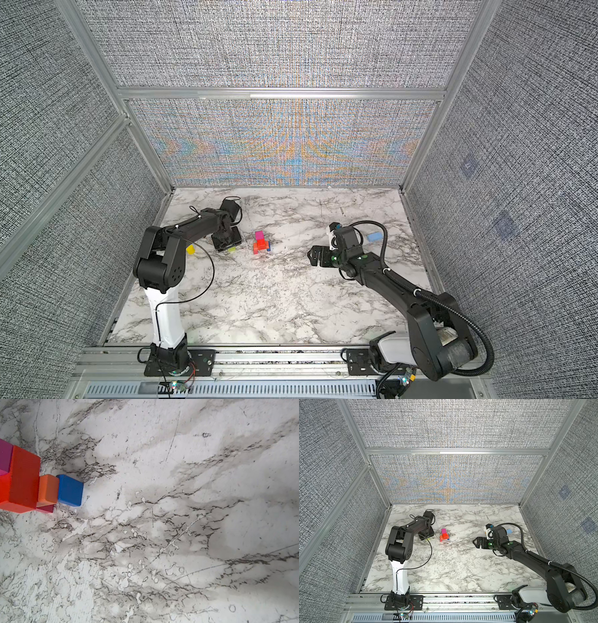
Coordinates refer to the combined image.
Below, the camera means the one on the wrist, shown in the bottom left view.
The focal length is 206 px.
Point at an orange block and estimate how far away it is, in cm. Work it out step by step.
Position in the image: (48, 489)
Endpoints: (46, 505), (49, 474)
Apparent size = sqrt((49 - 46)^2 + (505 - 474)^2) = 31 px
True size: about 3.3 cm
Depth = focal length * true size / apparent size = 206 * 3.3 / 31 = 21.9 cm
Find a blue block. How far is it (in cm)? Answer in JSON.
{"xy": [70, 491], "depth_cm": 25.3}
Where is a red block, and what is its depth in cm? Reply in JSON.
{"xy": [22, 478], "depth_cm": 22.0}
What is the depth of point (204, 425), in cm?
20.9
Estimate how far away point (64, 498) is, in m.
0.247
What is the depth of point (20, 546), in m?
0.307
